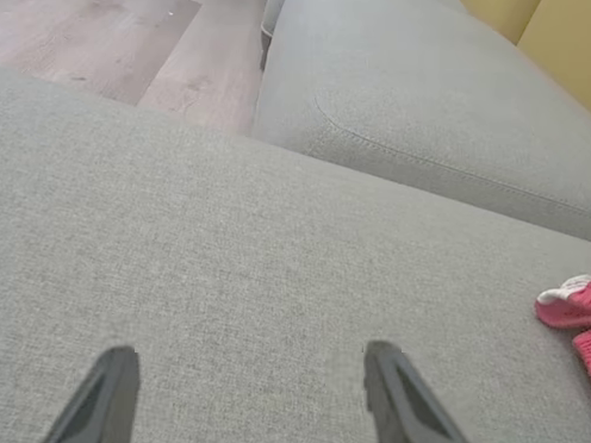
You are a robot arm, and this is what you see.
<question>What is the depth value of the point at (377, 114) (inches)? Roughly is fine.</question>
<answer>28 in or so.</answer>
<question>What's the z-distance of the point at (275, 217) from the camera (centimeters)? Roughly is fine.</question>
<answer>35 cm.</answer>
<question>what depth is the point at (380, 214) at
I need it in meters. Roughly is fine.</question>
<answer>Looks like 0.40 m.</answer>
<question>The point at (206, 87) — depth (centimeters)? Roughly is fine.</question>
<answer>162 cm.</answer>
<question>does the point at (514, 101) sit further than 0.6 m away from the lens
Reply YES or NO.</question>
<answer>YES.</answer>
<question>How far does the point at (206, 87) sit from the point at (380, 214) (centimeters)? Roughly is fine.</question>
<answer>That's roughly 131 cm.</answer>
